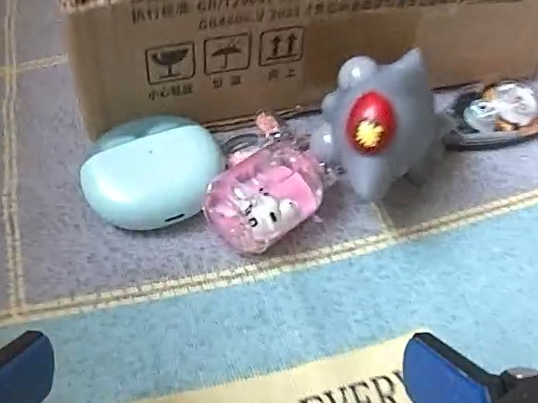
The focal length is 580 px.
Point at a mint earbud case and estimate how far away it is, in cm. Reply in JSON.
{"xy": [151, 171], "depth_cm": 22.1}
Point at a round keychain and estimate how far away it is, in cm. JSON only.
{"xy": [499, 113], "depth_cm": 27.0}
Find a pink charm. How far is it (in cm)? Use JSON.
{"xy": [263, 203], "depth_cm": 21.1}
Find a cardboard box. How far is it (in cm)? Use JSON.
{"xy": [313, 47], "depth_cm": 23.9}
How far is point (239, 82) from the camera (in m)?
0.244
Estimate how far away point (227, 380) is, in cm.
19.2
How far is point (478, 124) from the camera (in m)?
0.270
